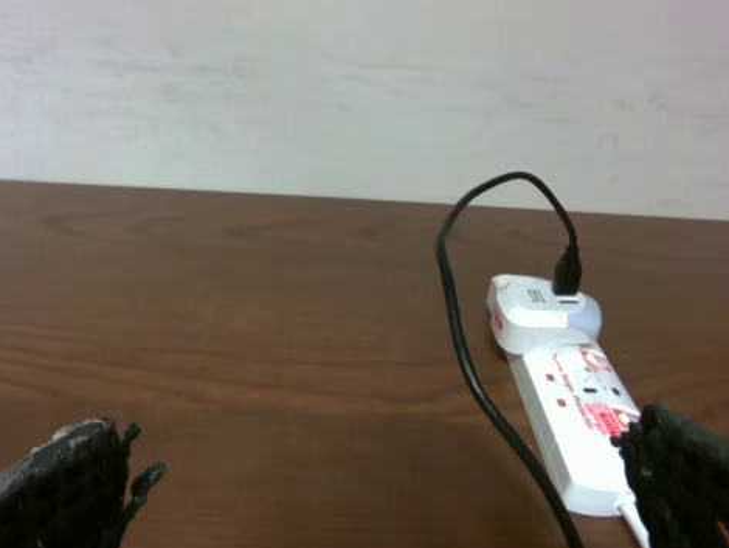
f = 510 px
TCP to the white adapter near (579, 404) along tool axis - 180 mm
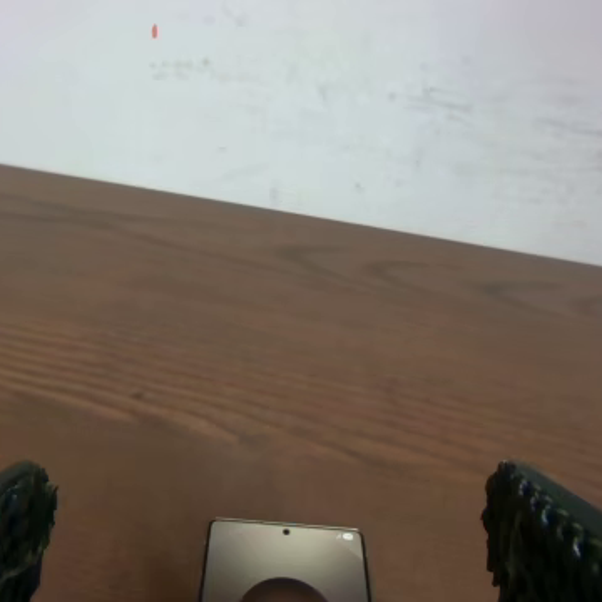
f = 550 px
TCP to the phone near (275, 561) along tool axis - 99 mm
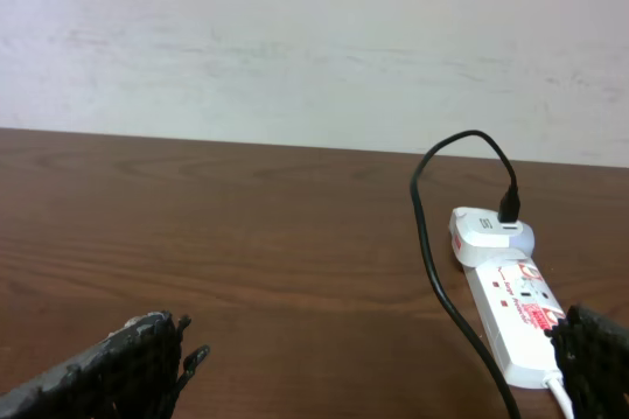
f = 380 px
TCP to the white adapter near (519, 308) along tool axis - 176 mm
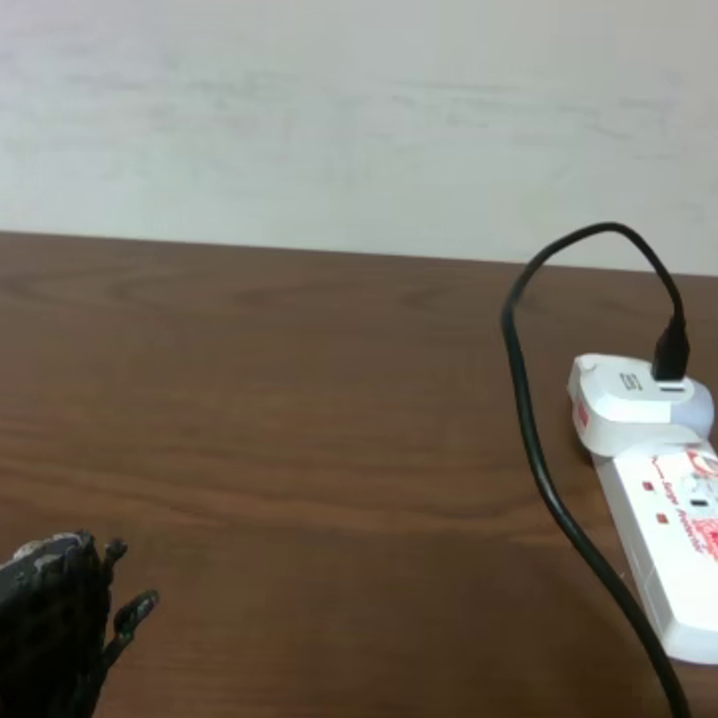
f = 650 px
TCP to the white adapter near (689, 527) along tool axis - 176 mm
